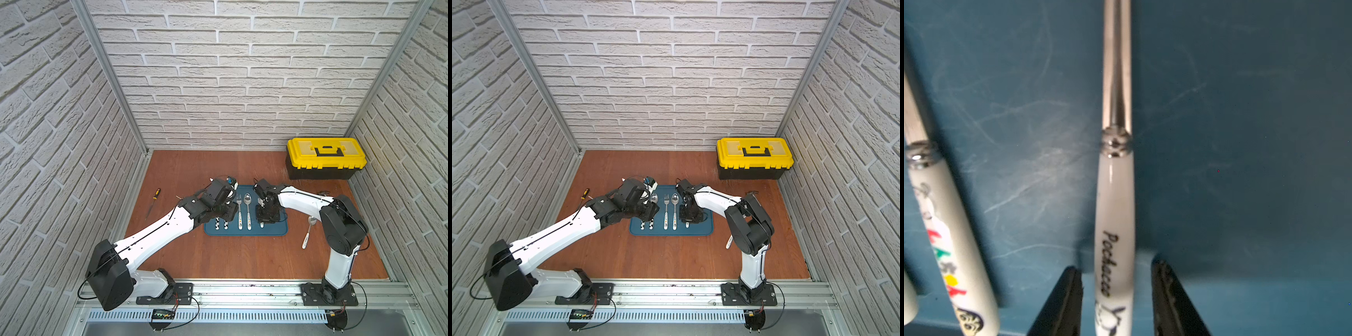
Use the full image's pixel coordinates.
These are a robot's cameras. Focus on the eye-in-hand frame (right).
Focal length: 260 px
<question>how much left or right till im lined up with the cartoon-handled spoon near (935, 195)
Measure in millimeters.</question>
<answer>It's 60 mm left.</answer>
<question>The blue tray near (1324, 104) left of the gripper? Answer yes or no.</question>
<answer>no</answer>
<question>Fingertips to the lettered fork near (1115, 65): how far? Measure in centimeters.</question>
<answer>Approximately 7.3 cm.</answer>
